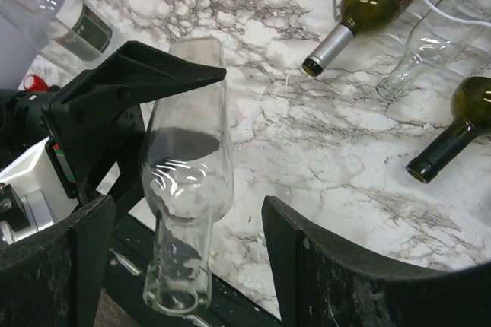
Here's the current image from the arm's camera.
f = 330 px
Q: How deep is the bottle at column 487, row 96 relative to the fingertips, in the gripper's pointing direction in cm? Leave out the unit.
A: 18.9
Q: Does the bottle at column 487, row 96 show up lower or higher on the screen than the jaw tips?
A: higher
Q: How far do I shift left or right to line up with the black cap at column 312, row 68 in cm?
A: right 15.2
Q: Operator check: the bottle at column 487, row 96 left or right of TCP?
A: right
